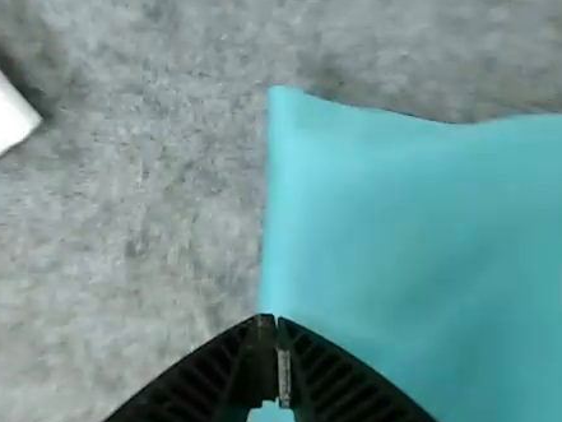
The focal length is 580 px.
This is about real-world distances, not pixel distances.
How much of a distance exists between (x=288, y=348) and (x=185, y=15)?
0.276ft

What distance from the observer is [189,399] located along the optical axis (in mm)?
100

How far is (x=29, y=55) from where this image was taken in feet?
0.482

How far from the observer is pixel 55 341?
0.167 metres

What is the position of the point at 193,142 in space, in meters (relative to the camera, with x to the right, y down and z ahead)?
(-0.023, -0.018, 0.152)

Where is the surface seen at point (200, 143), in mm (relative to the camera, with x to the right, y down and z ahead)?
(-21, -18, 153)

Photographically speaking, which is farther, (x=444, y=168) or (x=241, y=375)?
(x=444, y=168)

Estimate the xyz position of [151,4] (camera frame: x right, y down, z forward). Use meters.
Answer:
(-0.031, -0.050, 0.144)

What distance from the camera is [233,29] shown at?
14.5 centimetres

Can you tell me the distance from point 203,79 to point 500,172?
0.079 metres

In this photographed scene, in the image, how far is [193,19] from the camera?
0.476 feet

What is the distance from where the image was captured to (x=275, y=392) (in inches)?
4.61

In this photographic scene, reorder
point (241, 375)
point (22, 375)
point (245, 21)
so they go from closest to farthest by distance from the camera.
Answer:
point (241, 375) < point (245, 21) < point (22, 375)

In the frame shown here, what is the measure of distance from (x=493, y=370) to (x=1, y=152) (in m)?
0.143

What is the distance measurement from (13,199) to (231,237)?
0.058 meters

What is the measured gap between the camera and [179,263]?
6.36 inches

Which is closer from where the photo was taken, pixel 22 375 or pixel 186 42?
pixel 186 42

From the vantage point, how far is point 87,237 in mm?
159

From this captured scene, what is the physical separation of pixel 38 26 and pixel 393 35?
0.086 metres

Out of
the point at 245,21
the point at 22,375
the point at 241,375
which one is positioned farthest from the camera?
the point at 22,375

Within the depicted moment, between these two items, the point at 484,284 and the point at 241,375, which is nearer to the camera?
the point at 241,375

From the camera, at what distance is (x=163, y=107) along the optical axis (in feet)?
0.493

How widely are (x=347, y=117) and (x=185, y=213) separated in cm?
5.0
